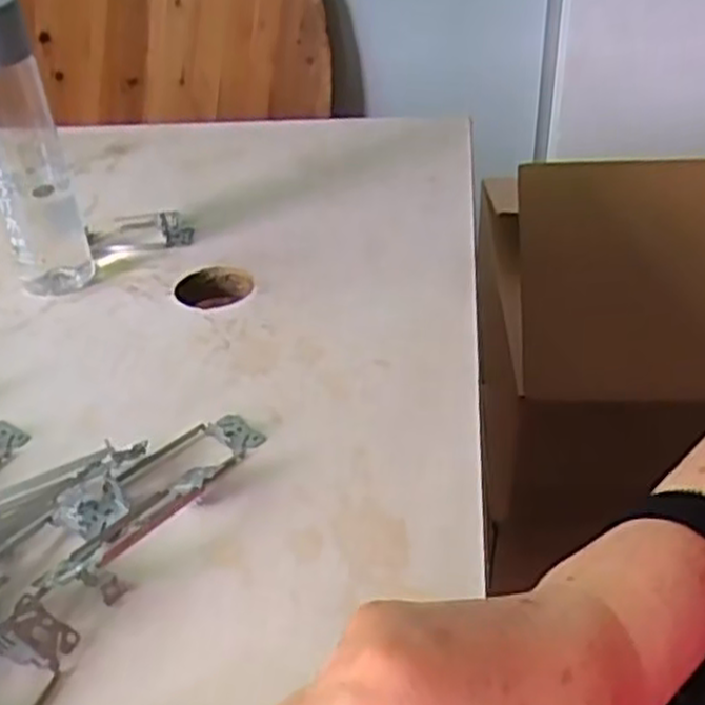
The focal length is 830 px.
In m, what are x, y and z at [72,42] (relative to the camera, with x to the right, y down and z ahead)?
(-0.479, -0.527, 1.427)

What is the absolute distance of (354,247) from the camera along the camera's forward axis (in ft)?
2.171

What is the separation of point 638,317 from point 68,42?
103.6 centimetres

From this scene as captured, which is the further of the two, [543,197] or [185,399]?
[543,197]

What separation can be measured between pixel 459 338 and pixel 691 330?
732mm

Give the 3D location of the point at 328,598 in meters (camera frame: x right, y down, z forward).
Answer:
(-0.011, 0.115, 0.382)

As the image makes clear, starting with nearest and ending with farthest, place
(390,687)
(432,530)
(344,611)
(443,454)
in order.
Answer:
(390,687) < (344,611) < (432,530) < (443,454)

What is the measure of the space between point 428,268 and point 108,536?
31.4 cm

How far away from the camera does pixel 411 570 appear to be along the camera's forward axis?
391 mm

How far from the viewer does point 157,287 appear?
2.015 feet

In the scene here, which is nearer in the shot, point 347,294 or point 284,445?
point 284,445

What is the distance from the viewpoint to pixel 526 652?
24.5 centimetres

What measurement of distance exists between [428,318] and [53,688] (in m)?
0.331

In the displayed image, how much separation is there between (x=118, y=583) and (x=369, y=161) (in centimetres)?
51.1

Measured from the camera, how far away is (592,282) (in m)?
1.152

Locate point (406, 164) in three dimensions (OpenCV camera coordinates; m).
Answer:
(0.049, -0.169, 0.762)

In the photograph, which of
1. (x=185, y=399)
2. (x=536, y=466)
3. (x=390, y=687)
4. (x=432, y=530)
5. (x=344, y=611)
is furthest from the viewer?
(x=536, y=466)

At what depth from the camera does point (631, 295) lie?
1157mm

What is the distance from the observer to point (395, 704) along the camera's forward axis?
22.8cm

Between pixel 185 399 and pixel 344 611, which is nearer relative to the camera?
pixel 344 611

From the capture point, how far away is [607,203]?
105.8 cm

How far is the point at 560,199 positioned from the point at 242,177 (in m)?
0.465

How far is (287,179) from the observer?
0.764 metres
